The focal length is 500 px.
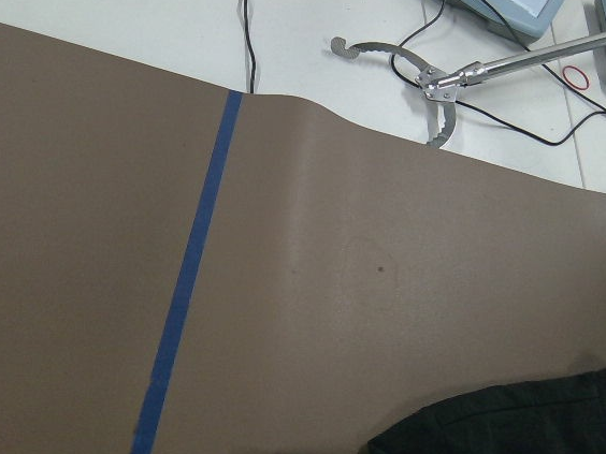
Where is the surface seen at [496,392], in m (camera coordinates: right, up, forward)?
(0.120, -0.102, 0.311)

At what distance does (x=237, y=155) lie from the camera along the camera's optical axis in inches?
13.48

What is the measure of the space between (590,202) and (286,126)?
260 mm

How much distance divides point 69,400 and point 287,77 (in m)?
0.390

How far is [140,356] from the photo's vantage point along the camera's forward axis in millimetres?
267

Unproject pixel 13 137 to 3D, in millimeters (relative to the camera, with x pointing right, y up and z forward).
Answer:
(-178, 55, 305)

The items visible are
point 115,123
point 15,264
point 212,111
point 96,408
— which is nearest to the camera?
point 96,408

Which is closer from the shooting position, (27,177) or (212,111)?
(27,177)

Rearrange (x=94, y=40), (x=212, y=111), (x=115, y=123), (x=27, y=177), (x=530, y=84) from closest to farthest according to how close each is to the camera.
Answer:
(x=27, y=177)
(x=115, y=123)
(x=212, y=111)
(x=94, y=40)
(x=530, y=84)

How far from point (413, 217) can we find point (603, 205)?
0.180m

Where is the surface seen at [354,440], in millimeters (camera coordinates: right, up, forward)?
(28, -118, 277)

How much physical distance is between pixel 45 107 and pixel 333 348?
23.8 cm

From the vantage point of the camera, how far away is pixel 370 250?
33.6cm

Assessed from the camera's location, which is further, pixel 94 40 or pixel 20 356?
pixel 94 40

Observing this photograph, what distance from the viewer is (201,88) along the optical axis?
36.0cm

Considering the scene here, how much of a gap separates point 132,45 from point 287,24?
0.578 ft

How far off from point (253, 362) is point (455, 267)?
0.513 feet

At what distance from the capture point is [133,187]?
12.24 inches

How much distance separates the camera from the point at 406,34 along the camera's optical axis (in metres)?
0.620

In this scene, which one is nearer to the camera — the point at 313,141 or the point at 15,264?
the point at 15,264

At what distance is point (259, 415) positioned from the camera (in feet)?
0.884

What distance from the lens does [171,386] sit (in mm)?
264

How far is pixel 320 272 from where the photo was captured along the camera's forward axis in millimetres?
319
